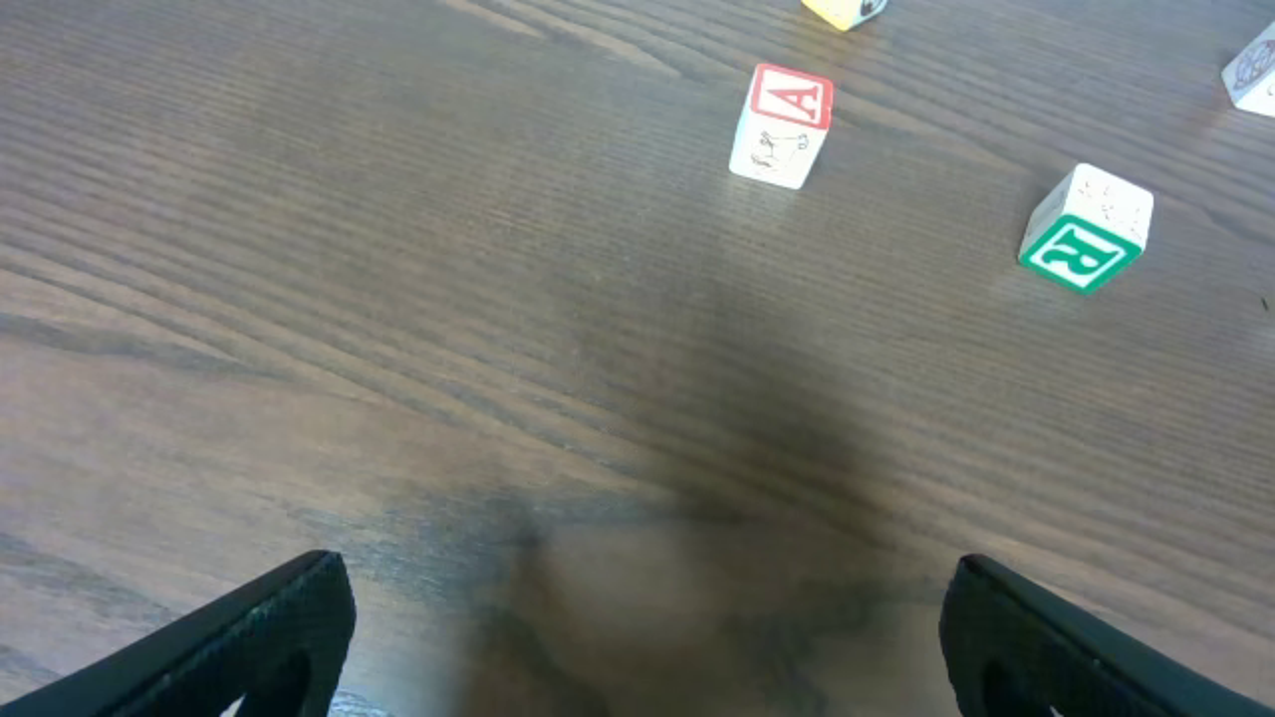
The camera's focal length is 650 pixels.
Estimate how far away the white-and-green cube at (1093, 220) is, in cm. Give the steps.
Physical span ≈ 4.2 cm
Opposite edges: (1062, 284), (1115, 177)
Span in pixels = √((1115 − 1062)² + (284 − 177)²) = 119 px
Depth = focal length × physical span / span in pixels = 650 × 4.2 / 119 = 22.9 cm
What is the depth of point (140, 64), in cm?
24.3
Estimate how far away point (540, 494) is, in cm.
18.5
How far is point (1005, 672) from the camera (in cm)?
8.0
